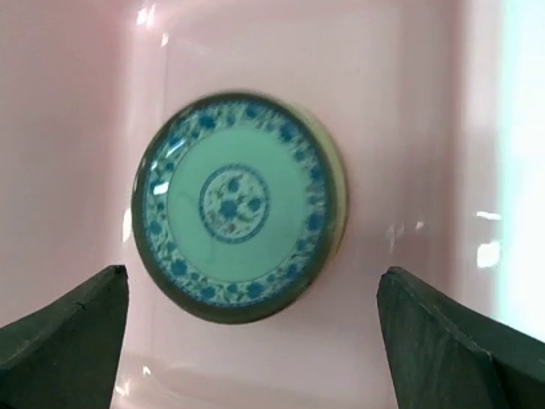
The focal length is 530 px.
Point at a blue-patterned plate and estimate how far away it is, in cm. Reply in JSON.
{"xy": [240, 197], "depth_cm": 35.2}
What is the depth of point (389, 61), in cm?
36.0
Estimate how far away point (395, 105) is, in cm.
35.7
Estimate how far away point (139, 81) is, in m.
0.440
